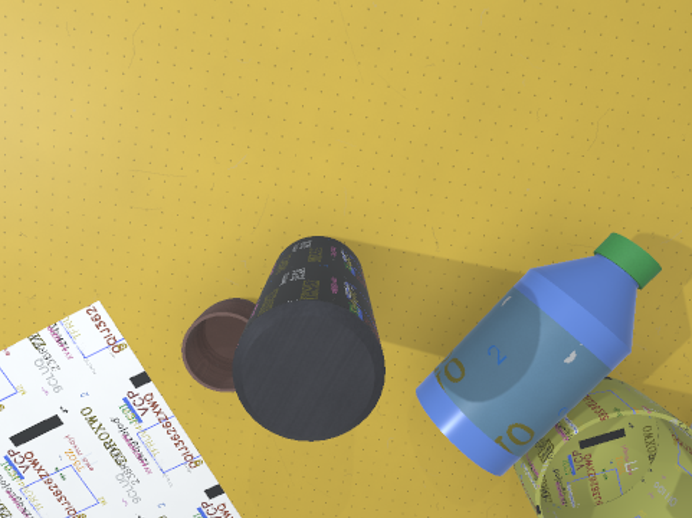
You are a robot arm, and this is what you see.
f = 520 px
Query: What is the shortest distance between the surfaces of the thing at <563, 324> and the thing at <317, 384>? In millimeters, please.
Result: 53
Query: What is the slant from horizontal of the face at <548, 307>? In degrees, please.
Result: 49
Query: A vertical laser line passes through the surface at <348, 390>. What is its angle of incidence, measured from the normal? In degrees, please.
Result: 0
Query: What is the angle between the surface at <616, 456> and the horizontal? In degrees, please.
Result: 0
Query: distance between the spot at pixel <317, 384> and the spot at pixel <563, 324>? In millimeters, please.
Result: 137
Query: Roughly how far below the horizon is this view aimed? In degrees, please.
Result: 78
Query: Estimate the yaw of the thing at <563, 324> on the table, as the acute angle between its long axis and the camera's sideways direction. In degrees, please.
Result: 50
